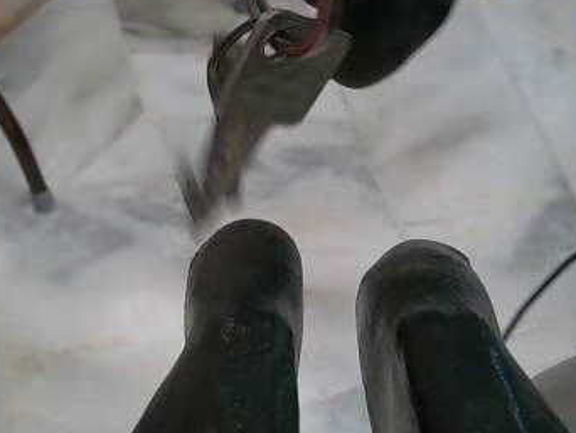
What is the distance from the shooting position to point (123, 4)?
3.612 ft

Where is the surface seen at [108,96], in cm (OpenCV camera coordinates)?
(-26.4, -17.6, 100.8)

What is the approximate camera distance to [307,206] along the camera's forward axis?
992 millimetres

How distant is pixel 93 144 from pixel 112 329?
27.8cm

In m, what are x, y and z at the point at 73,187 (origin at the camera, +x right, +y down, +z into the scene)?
(-0.292, -0.039, 0.925)

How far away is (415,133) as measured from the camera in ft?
3.624

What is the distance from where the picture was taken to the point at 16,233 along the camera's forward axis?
0.876 m

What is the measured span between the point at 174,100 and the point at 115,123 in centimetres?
9.8

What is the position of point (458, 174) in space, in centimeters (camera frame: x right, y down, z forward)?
(27.2, -6.7, 108.5)

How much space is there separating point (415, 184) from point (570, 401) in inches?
26.69

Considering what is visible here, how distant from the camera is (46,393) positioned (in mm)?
787

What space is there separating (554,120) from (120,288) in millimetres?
804

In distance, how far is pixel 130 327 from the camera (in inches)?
33.33

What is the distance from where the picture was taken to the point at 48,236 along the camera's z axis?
0.883m

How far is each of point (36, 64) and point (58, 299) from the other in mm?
374

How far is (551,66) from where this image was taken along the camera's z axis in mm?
1269

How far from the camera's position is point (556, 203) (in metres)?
1.107
